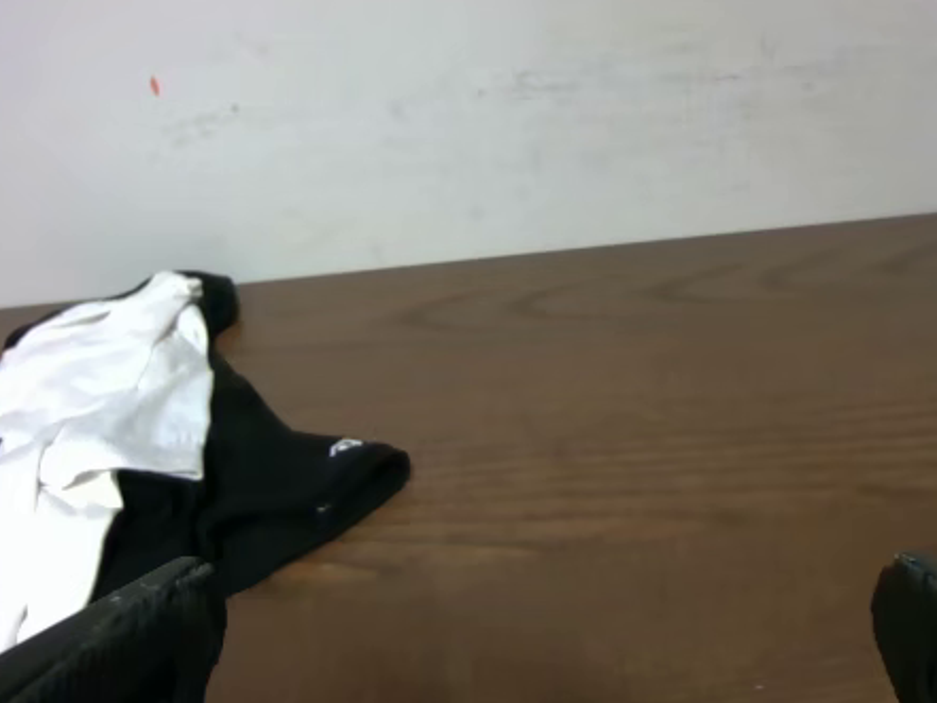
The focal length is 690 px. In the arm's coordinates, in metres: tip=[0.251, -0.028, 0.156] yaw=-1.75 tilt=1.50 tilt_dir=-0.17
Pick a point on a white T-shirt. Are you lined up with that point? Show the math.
White T-shirt: pixel (90, 402)
Where the gripper would land if it went straight down: below the image
Error right in the image: about -0.262 m
Error up in the image: about 0.247 m
Image right, in the arm's axes = (cos(yaw), sin(yaw)) = (cos(-1.75), sin(-1.75)) = (-0.178, -0.984)
Image up, in the arm's axes = (-sin(yaw), cos(yaw)) = (0.984, -0.178)
Move = error right * image right + error up * image up = -0.262 * (-0.178, -0.984) + 0.247 * (0.984, -0.178) = (0.290, 0.214) m
Target = tip + move = (0.251, -0.028) + (0.290, 0.214) = (0.541, 0.186) m
Distance to move = sqrt(0.290^2 + 0.214^2) = 0.360 m
Lined up (within 0.02 m)? 0.360 >= 0.02, so no
